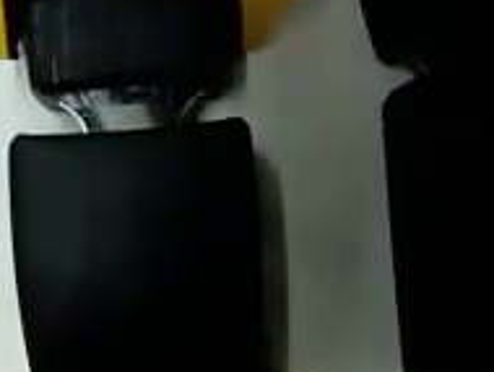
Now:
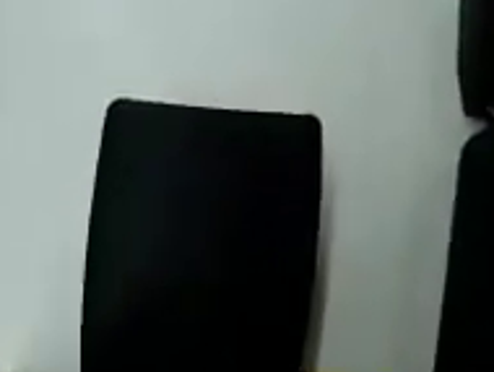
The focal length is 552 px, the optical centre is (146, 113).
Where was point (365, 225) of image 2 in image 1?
[297, 203]
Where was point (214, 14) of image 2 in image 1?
hidden
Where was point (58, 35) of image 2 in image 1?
out of view
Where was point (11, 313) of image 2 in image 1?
out of view
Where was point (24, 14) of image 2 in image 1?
out of view
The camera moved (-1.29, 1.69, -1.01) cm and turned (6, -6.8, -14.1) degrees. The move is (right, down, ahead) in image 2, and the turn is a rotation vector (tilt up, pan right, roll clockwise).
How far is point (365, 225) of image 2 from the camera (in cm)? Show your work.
Match in image 1: (297, 203)
Lens distortion: too large to triangulate
Estimated depth ≈ 13.4 cm
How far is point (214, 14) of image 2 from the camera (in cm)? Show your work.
Match in image 1: hidden, so can't triangulate
Estimated depth ≈ 16.3 cm
